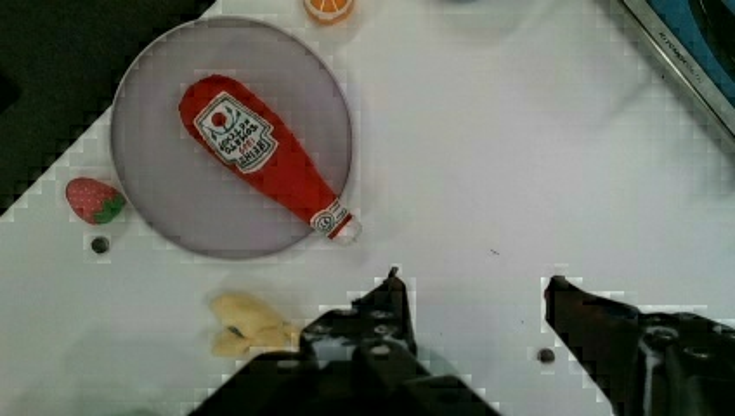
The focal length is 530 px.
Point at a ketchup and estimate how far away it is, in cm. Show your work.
Location: (260, 151)
Opposite edges: (252, 184), (294, 138)
Span in the image = √((294 − 252)² + (184 − 138)²) = 62 px
True span ≈ 6.2 cm
Distance from the camera = focal length × true span / span in the image = 530 × 6.2 / 62 = 53.0 cm
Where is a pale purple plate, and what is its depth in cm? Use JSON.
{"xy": [163, 208], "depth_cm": 54.1}
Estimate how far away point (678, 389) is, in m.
0.11
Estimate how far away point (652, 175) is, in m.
0.57
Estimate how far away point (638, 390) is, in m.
0.13
